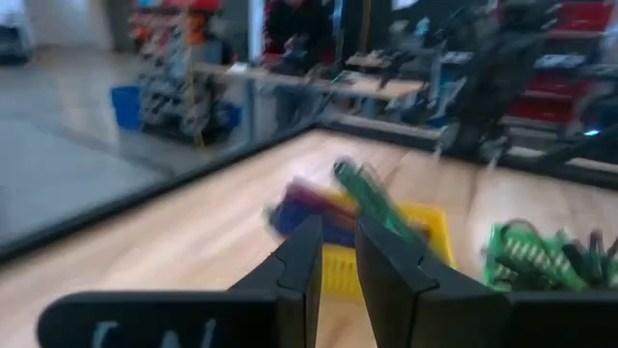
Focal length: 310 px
Range to the point at (495, 259)?
0.32m.
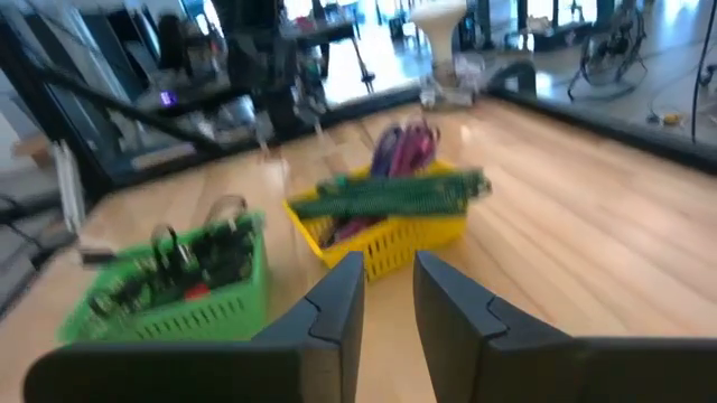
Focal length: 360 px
Range to the point at (160, 311)?
0.26m.
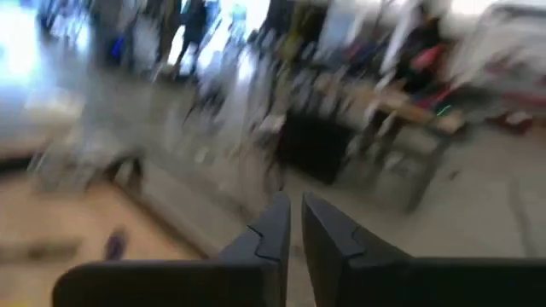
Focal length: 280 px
Range to the point at (536, 239)?
2.13m.
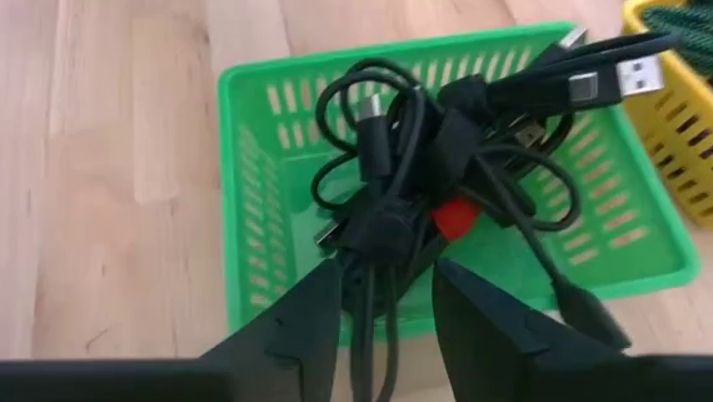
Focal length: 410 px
Range to the point at (51, 231)?
0.20m.
